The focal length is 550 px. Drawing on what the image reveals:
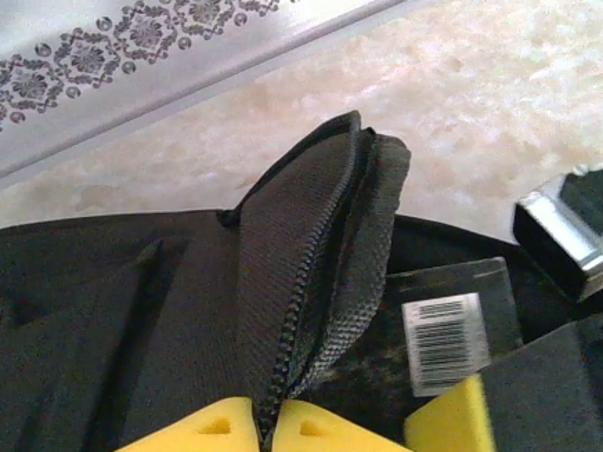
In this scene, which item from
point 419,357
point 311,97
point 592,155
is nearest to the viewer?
point 419,357

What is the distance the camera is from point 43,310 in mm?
368

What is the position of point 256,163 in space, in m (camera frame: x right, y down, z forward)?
(-0.042, -0.058, 0.506)

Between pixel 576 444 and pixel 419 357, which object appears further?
pixel 419 357

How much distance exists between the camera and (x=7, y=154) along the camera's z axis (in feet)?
1.777

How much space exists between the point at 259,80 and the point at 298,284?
481 millimetres

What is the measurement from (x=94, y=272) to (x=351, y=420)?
237mm

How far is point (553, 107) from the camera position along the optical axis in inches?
19.48

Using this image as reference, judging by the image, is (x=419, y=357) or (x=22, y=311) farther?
(x=22, y=311)

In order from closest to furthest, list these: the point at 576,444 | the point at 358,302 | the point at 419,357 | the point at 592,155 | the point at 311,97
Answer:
the point at 358,302
the point at 576,444
the point at 419,357
the point at 592,155
the point at 311,97

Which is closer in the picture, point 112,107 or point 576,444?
point 576,444

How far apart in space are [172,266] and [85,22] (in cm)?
24.7

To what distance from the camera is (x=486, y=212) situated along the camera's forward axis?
45.7 cm

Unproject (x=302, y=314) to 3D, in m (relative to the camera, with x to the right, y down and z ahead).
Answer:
(0.000, 0.016, 0.097)

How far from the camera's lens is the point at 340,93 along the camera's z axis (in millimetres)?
531

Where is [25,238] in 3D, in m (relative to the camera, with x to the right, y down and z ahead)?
(-0.206, 0.009, 0.392)

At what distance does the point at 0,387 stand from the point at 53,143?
0.290 metres

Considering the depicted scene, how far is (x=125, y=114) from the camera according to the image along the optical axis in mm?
560

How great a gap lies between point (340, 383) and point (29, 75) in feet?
1.387

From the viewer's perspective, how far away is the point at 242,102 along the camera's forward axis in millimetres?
540

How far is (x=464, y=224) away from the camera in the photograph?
0.455 m

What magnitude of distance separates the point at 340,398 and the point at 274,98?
0.376 metres

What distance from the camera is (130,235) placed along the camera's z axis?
0.386m
